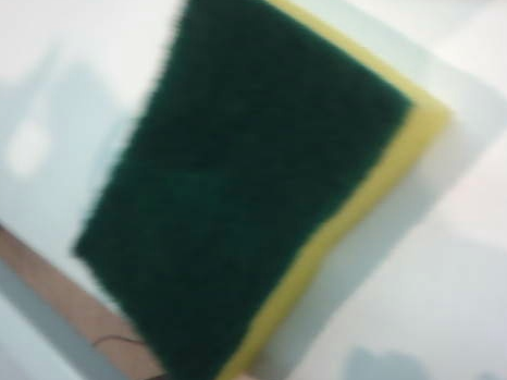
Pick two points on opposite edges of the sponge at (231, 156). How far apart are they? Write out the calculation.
Real span ≈ 10.5 cm
Edges: (115, 299), (334, 30)
Apparent span = sqrt((334 - 115)^2 + (299 - 30)^2) = 347 px
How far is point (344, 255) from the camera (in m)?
0.141
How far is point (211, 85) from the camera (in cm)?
13.3
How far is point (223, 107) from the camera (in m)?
0.131
